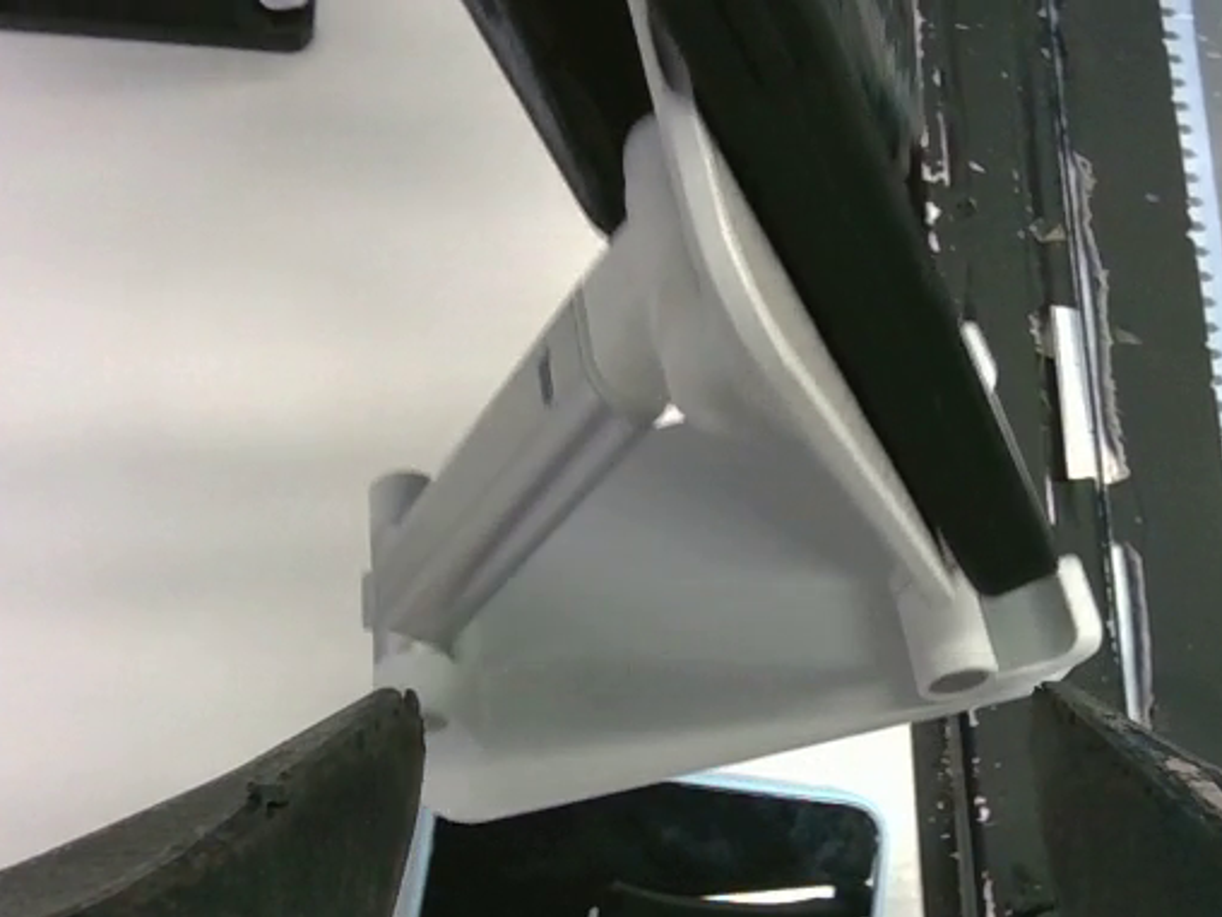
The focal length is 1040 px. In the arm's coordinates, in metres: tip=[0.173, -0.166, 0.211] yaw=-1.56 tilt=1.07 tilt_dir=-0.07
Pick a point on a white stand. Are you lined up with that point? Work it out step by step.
White stand: pixel (672, 602)
Going straight down, the gripper lands at: (716, 712)
Offset right in the picture ≈ -0.008 m
Offset up in the picture ≈ 0.015 m
Picture right, in the arm's axes = (cos(yaw), sin(yaw)) = (cos(-1.56), sin(-1.56)) = (0.011, -1.000)
Picture up, in the arm's axes = (-sin(yaw), cos(yaw)) = (1.000, 0.011)
Move = offset right × picture right + offset up × picture up = -0.008 × (0.011, -1.000) + 0.015 × (1.000, 0.011) = (0.015, 0.008) m
New position = tip + move = (0.173, -0.166) + (0.015, 0.008) = (0.188, -0.158) m
Length of the move = √(0.015² + 0.008²) = 0.017 m
Lined up (within 0.02 m)? 0.017 < 0.02, so yes
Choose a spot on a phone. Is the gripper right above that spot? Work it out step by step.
Phone: pixel (679, 896)
Going straight down, the gripper lands at: (716, 712)
Offset right in the picture ≈ 0.011 m (measured in the arm's xy plane; from this camera angle, the point appears left of the landing spot)
Offset up in the picture ≈ -0.048 m
Picture right, in the arm's axes = (cos(yaw), sin(yaw)) = (cos(-1.56), sin(-1.56)) = (0.011, -1.000)
Picture up, in the arm's axes = (-sin(yaw), cos(yaw)) = (1.000, 0.011)
Move = offset right × picture right + offset up × picture up = 0.011 × (0.011, -1.000) + (-0.048) × (1.000, 0.011) = (-0.048, -0.012) m
New position = tip + move = (0.173, -0.166) + (-0.048, -0.012) = (0.125, -0.178) m
Length of the move = √((-0.048)² + (-0.012)²) = 0.049 m
Lined up (within 0.02 m)? 0.049 ≥ 0.02, so no
